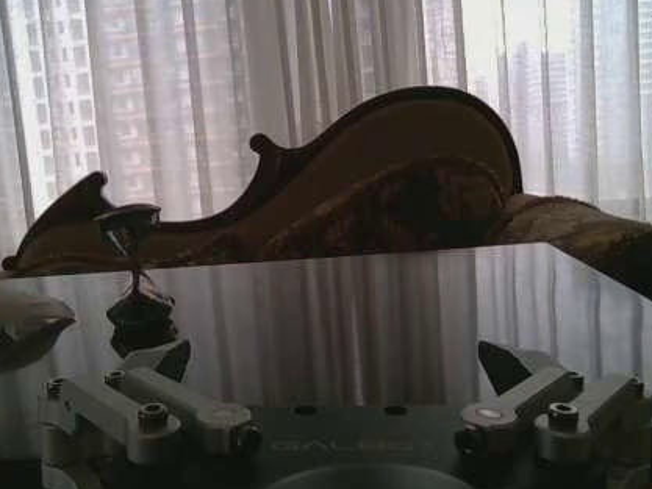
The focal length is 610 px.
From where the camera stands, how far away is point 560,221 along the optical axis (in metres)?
1.391

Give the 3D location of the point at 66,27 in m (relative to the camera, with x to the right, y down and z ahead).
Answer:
(-1.083, -0.909, 2.458)

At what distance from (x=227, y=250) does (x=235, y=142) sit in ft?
2.863

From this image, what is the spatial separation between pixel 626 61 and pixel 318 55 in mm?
1252

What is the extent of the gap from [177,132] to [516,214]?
150.2 cm

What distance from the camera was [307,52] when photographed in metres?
2.480

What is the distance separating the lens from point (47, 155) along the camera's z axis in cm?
254.8

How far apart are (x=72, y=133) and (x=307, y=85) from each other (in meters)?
1.015

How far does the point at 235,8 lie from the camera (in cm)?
244.7

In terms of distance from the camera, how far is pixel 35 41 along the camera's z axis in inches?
97.36

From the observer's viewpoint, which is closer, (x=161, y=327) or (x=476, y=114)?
(x=161, y=327)

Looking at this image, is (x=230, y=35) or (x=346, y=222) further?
(x=230, y=35)

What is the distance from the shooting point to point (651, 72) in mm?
2479

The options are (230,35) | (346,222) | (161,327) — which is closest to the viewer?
(161,327)

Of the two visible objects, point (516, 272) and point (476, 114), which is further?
point (476, 114)

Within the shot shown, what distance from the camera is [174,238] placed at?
195.2 centimetres

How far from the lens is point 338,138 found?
193.1 centimetres

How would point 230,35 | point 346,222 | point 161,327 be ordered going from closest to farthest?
point 161,327 → point 346,222 → point 230,35

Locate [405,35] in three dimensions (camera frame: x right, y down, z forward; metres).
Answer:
(0.328, -0.865, 2.479)

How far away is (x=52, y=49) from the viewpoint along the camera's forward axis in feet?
8.116

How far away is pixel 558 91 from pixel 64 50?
2.059 m

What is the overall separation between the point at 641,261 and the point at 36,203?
2349mm

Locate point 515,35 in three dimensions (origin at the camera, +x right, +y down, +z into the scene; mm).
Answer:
(774, -859, 2471)
